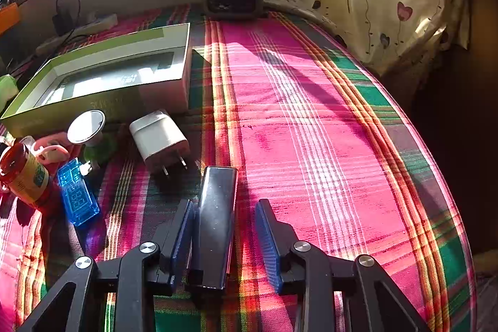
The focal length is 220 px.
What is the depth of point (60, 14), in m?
0.364
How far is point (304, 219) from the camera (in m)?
0.122
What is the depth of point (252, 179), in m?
0.143
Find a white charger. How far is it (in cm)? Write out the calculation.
Position in the image: (163, 145)
Edge pixels: (140, 153), (182, 133)
Span in the image = sqrt((182 - 140)^2 + (153 - 133)^2) = 47 px
Physical span ≈ 3.2 cm
Depth = focal length * physical span / span in the image = 220 * 3.2 / 47 = 15.0 cm
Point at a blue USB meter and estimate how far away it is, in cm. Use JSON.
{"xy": [80, 204], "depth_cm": 11.9}
